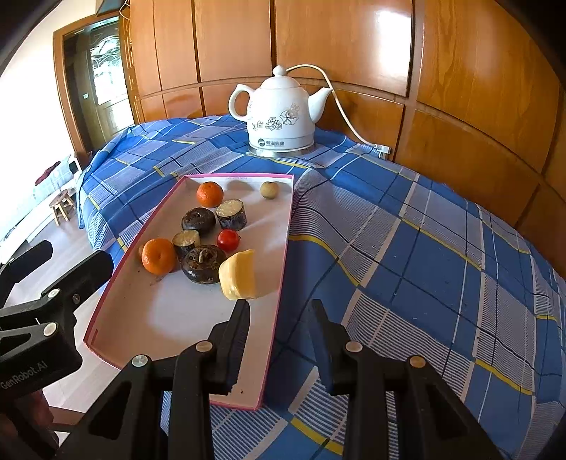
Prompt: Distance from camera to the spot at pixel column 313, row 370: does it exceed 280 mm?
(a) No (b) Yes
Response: a

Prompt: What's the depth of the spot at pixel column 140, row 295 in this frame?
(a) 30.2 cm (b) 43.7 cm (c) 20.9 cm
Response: c

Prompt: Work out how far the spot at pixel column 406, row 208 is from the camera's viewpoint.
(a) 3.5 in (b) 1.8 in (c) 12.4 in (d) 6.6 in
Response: c

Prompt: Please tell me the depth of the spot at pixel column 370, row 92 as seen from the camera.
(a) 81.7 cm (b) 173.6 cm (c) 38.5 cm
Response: c

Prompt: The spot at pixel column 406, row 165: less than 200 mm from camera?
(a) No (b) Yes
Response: a

